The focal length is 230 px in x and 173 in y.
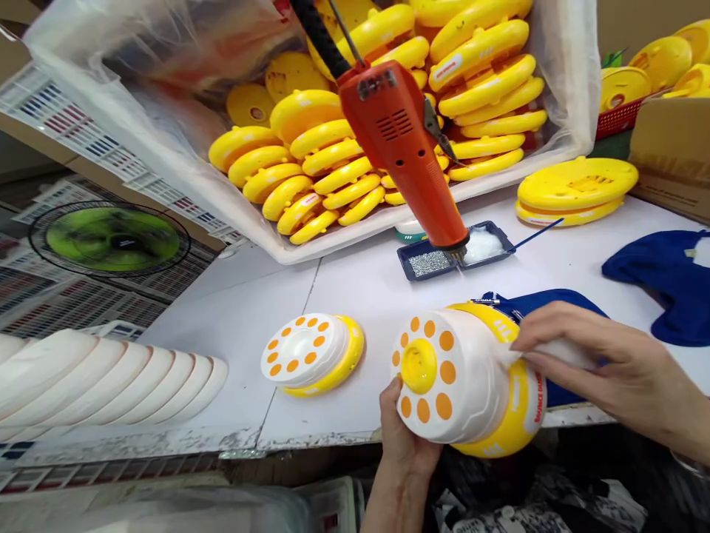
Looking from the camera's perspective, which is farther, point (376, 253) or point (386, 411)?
point (376, 253)

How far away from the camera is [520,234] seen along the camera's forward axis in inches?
17.89

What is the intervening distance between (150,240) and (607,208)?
6.104 ft

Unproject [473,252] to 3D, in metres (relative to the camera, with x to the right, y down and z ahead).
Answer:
(0.246, -0.039, 0.443)

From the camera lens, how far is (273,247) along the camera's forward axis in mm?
700

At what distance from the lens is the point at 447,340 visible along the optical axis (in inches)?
8.11

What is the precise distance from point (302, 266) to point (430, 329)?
67.5 centimetres

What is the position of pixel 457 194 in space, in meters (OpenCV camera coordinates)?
(0.238, -0.222, 0.504)

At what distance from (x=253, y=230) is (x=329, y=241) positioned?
19.0 centimetres

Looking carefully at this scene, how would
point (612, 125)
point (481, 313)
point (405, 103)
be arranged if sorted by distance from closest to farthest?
point (405, 103), point (481, 313), point (612, 125)

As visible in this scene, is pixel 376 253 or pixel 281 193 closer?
pixel 281 193

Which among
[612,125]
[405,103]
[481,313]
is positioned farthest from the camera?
[612,125]

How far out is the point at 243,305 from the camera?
84.6 cm

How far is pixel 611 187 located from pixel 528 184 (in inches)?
5.43

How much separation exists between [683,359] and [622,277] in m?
0.148

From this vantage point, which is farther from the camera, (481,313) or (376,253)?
(376,253)

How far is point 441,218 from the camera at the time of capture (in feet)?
0.646

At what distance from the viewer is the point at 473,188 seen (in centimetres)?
49.1

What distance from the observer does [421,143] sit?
151 mm

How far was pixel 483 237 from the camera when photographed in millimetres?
450

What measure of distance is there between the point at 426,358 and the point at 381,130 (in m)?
0.252

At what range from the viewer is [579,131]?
377mm

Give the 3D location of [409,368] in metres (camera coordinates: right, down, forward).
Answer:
(0.058, 0.144, 0.241)
